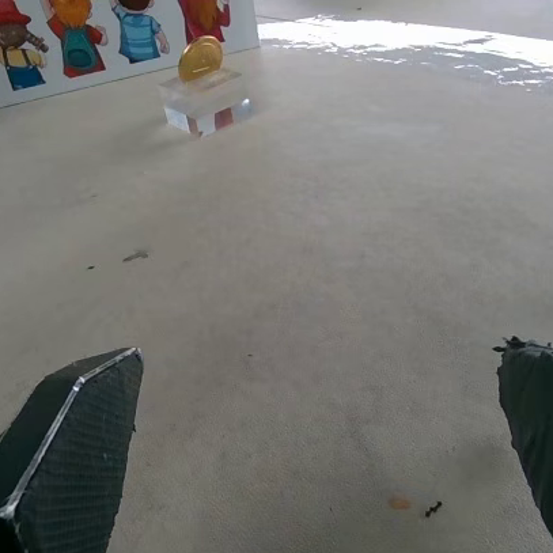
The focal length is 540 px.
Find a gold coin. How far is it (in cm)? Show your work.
Location: (203, 55)
Opposite edges: (178, 66), (222, 48)
Span in pixels = sqrt((222 - 178)^2 + (66 - 48)^2) = 48 px
Real span ≈ 2.5 cm
Distance = focal length * real span / span in pixels = 540 * 2.5 / 48 = 28.1 cm
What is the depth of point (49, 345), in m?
0.15
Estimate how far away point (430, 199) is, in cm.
19.0
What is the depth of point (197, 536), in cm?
10.7
